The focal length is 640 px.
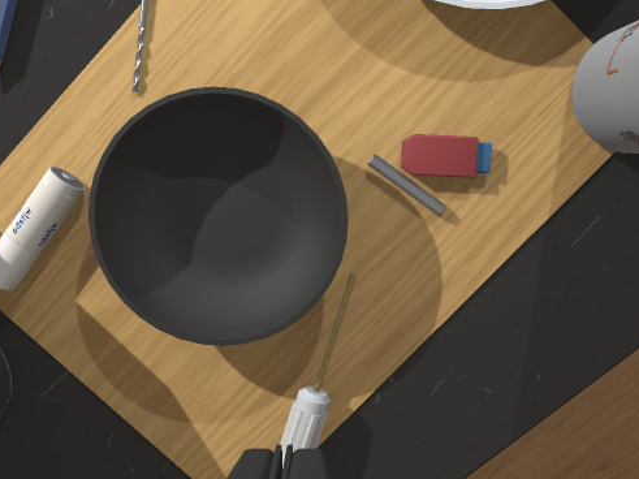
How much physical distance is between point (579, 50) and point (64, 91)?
281 mm

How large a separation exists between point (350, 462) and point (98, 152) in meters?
0.230

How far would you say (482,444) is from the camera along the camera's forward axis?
0.375 meters

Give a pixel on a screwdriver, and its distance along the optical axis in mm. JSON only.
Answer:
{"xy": [312, 397], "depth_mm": 356}

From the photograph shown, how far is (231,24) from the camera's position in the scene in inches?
13.71

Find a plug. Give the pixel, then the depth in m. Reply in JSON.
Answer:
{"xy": [445, 155], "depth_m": 0.343}

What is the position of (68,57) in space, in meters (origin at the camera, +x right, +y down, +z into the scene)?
(-0.137, -0.099, 0.356)

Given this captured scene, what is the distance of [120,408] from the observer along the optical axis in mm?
381

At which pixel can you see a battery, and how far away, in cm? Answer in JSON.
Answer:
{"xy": [31, 229], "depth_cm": 34.8}

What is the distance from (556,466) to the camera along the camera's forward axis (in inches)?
44.49

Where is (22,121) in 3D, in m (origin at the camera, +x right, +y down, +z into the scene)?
(-0.164, -0.065, 0.362)

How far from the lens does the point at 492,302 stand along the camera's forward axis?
364 mm

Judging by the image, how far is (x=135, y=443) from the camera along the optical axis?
1.263 feet

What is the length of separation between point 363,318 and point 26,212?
7.51 inches

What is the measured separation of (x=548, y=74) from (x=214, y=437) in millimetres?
280

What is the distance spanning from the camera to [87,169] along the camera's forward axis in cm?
36.3

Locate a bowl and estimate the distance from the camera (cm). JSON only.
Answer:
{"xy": [217, 216], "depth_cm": 35.9}

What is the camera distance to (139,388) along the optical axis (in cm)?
37.9
